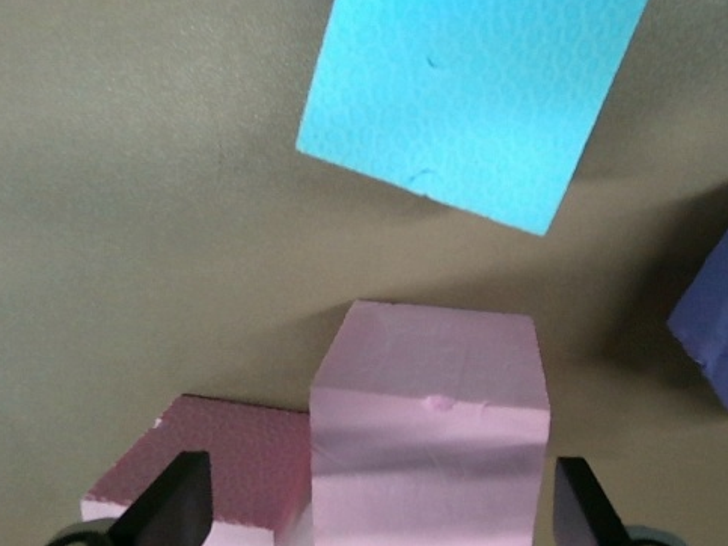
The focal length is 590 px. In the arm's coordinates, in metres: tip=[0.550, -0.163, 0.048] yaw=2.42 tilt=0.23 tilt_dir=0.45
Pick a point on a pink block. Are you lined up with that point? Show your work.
Pink block: pixel (431, 448)
Where the gripper would land: (384, 487)
Error right in the picture: about 0.015 m
Error up in the picture: about 0.017 m
Picture right, in the arm's axes = (cos(yaw), sin(yaw)) = (cos(2.42), sin(2.42)) = (-0.751, 0.661)
Picture up, in the arm's axes = (-sin(yaw), cos(yaw)) = (-0.661, -0.751)
Move = error right * picture right + error up * picture up = 0.015 * (-0.751, 0.661) + 0.017 * (-0.661, -0.751) = (-0.023, -0.003) m
Target = tip + move = (0.550, -0.163) + (-0.023, -0.003) = (0.527, -0.166) m
Distance to move = sqrt((-0.023)^2 + (-0.003)^2) = 0.023 m
Lined up (within 0.02 m)? 0.023 >= 0.02, so no
